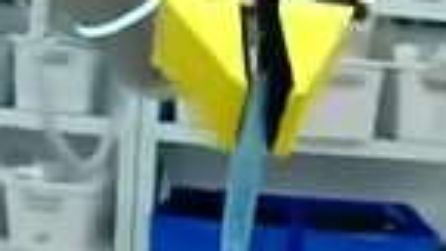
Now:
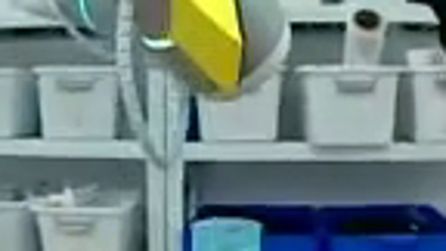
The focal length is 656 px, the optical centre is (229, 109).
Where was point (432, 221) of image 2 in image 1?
[408, 222]
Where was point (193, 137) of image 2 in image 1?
[167, 118]
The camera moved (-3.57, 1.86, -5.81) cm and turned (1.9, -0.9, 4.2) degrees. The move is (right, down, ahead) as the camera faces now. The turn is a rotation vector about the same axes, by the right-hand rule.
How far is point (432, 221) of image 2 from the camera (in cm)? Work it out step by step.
Match in image 1: (408, 222)
Lens distortion: too large to triangulate
Depth ≈ 216.9 cm
